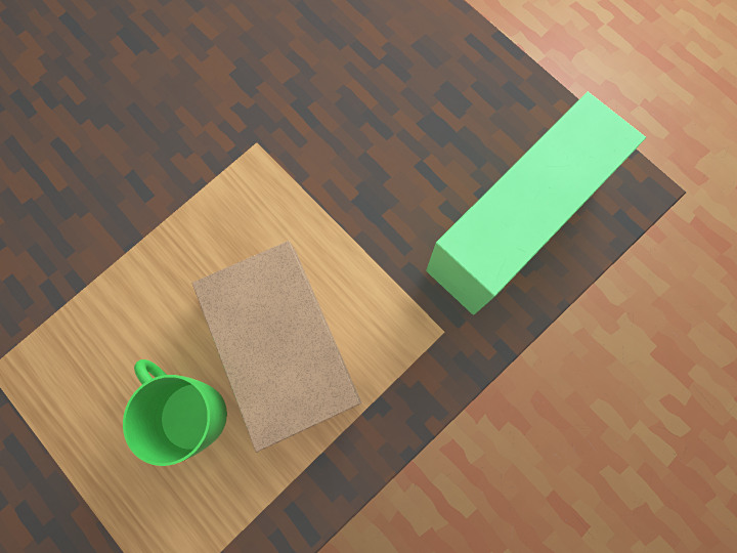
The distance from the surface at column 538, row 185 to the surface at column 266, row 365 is 29.8 cm.
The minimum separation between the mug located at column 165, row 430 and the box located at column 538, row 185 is 24.2 cm.
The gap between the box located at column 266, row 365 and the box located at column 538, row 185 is 11.9 cm.
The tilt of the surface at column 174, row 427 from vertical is 90 degrees.
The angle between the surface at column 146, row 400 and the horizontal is 86 degrees.
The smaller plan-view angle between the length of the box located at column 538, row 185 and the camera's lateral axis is 45 degrees.
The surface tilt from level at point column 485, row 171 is 0 degrees.
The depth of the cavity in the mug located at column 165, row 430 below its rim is 6.4 cm.
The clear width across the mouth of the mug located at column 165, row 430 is 7.3 cm.
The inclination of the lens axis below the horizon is 77 degrees.
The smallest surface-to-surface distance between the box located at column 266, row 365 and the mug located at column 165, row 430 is 1.8 cm.
